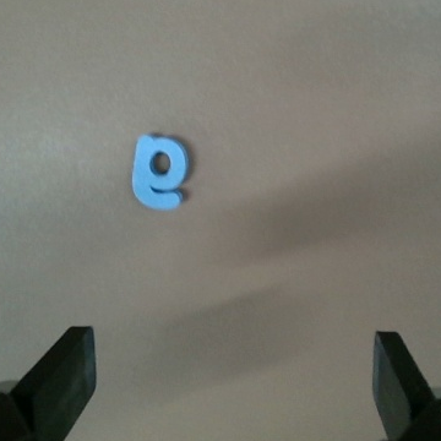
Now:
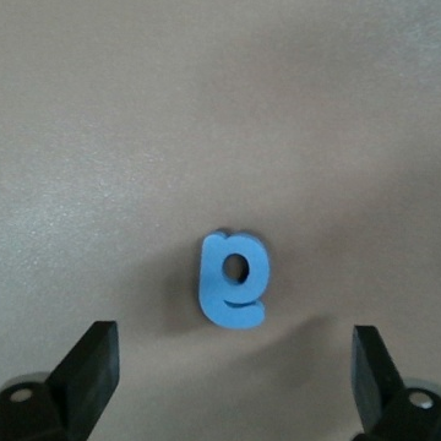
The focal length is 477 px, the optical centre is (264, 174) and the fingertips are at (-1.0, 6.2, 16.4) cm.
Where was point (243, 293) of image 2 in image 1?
[164, 182]
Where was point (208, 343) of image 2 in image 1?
[138, 219]
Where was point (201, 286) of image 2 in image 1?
[134, 173]
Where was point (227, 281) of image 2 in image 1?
[153, 171]
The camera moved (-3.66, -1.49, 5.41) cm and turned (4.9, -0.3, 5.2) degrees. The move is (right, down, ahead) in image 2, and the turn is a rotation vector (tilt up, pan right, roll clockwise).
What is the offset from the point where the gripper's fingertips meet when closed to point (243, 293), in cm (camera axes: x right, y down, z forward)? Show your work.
In image 1: (164, 182)
Lens distortion: small
Without the rotation = (164, 182) rotated by (-4.9, 0.3, -5.2) degrees = (169, 232)
Shift in x = 169 − 243 = -74 px
Pixels from centre = 169 − 264 = -95 px
Depth = (focal length × move right − pixels from centre × move ahead) ÷ shift = (477 × (-3.66) − (-95) × 5.41) ÷ (-74) = (-1745.82 − (-513.95)) ÷ (-74) = -1231.87 ÷ (-74) = 16.6 cm
Right of the camera = (x − centre x) × depth ÷ focal length = (243 − 264) × 16.6 ÷ 477 = -0.7 cm
Down from the camera = (y − centre y) × depth ÷ focal length = (293 − 174) × 16.6 ÷ 477 = 4.1 cm
From the fingertips = (right, down, depth) − fingertips = (-0.7, 4.1, 16.6) − (-1.0, 6.2, 16.4) = (0.3, -2.1, 0.2) cm
Is that point where the fingertips would close? no
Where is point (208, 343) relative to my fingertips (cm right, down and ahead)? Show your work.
In image 1: (138, 219)
Lens distortion: small
Without the rotation = (138, 219) rotated by (-4.9, 0.3, -5.2) degrees = (146, 272)
Shift in y = 272 − 343 = -71 px
Pixels from centre = 272 − 174 = 98 px
Depth = (focal length × move down − pixels from centre × move ahead) ÷ shift = (477 × (-1.49) − 98 × 5.41) ÷ (-71) = (-710.73 − 530.18) ÷ (-71) = -1240.91 ÷ (-71) = 17.5 cm
Right of the camera = (x − centre x) × depth ÷ focal length = (208 − 264) × 17.5 ÷ 477 = -2.1 cm
Down from the camera = (y − centre y) × depth ÷ focal length = (343 − 174) × 17.5 ÷ 477 = 6.2 cm
From the fingertips = (right, down, depth) − fingertips = (-2.1, 6.2, 17.5) − (-1.0, 6.2, 16.4) = (-1.1, 0.0, 1.1) cm
Is that point where the fingertips would close? maybe
